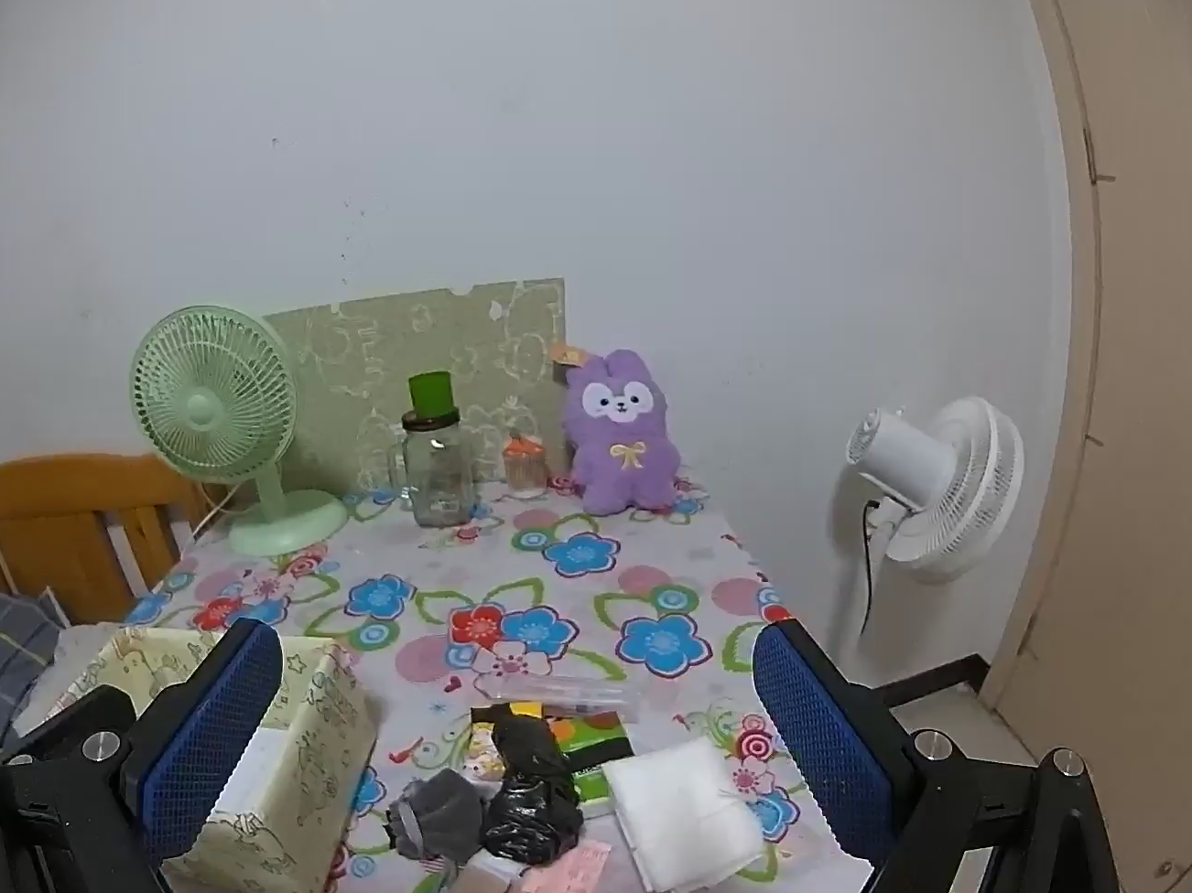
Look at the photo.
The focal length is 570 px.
Q: In physical terms, which is narrower: the whole white cloth at 688,828 or the plush toy?
A: the whole white cloth
Q: Would you say the fan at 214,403 is closer to the viewer than the whole white cloth at 688,828, or farther from the viewer?
A: farther
Q: From the plush toy at 626,460, in which camera directions and by how much does the fan at 214,403 lie? Left/right, up/down, forward/back please.
A: left: 46 centimetres, up: 6 centimetres, back: 13 centimetres
Q: Going by the photo, to move the fan to where the whole white cloth at 688,828 is, would you go right or left?
A: right
Q: Against the whole white cloth at 688,828, is the plush toy down or up in the picture?
A: up
